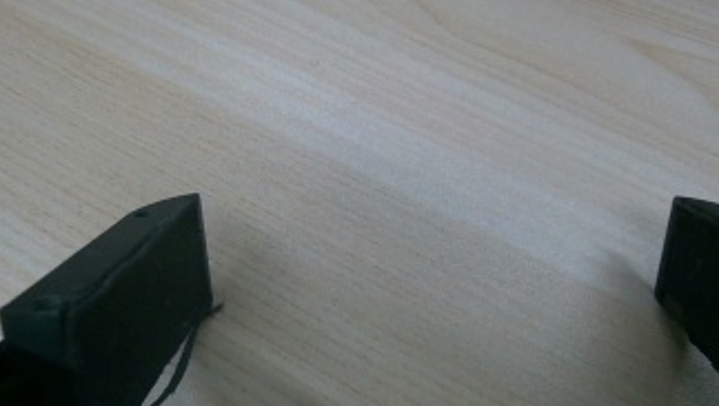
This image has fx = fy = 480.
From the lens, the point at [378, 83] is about 122 mm away.
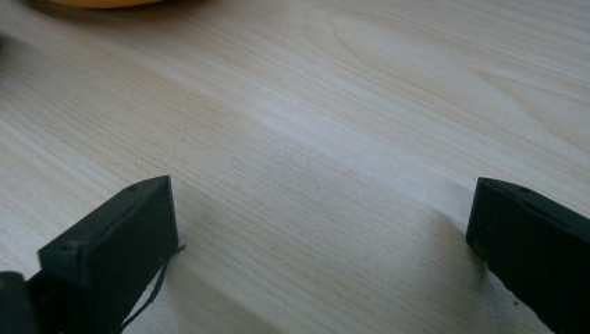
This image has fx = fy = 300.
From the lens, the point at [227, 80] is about 128 mm away.
